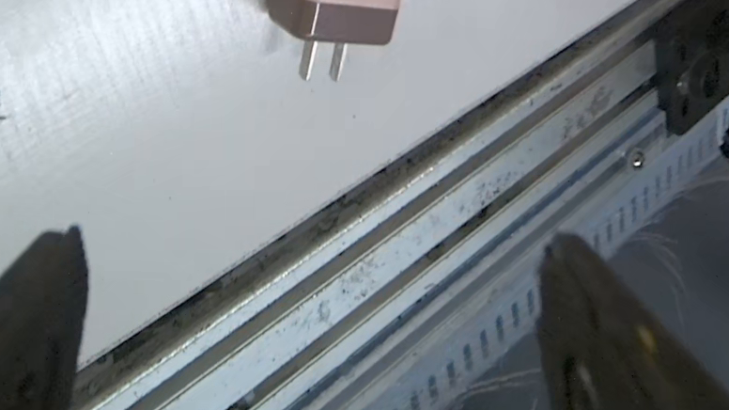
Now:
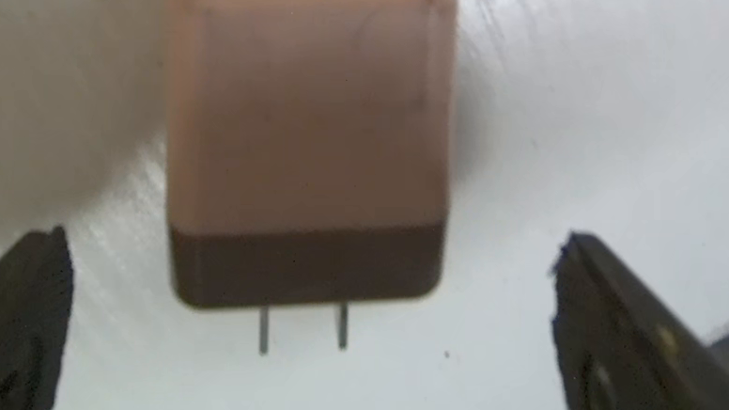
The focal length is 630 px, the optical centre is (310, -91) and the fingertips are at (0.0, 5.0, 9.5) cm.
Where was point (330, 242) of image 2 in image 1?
[362, 11]
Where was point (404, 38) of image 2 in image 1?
out of view
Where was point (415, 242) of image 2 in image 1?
[391, 15]
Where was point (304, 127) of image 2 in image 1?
out of view
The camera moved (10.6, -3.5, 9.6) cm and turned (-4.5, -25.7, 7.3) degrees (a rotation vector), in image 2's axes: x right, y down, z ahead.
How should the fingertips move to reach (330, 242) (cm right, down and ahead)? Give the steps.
Match in image 1: (362, 11)
Lens distortion: small
Corrected for the turn = (362, 11) rotated by (4.5, 25.7, -7.3) degrees = (689, -56)
Shift in x = 689 - 330 = 359 px
Pixels from centre = 689 - 310 = 379 px
Depth = (focal length * move right - pixels from centre * move ahead) / shift = (630 * 10.6 - 379 * 9.6) / 359 = (6678 - 3638.4) / 359 = 3039.6 / 359 = 8.5 cm
Right of the camera ≈ 0.3 cm
Down from the camera ≈ 4.2 cm
From the fingertips = (right, down, depth) - fingertips = (0.3, 4.2, 8.5) - (0.0, 5.0, 9.5) = (0.3, -0.8, -1.0) cm
Would closing now pinch that exact spot? maybe
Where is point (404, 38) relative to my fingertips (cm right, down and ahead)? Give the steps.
Match in image 1: out of view, so can't triangulate
Depth ≈ 8.7 cm
Right of the camera = (x - centre x) * depth / focal length = (404 - 310) * 8.7 / 630 = 1.3 cm
Down from the camera = (y - centre y) * depth / focal length = (38 - (-91)) * 8.7 / 630 = 1.8 cm
From the fingertips = (right, down, depth) - fingertips = (1.3, 1.8, 8.7) - (0.0, 5.0, 9.5) = (1.3, -3.2, -0.8) cm
Would closing now pinch that exact spot? no
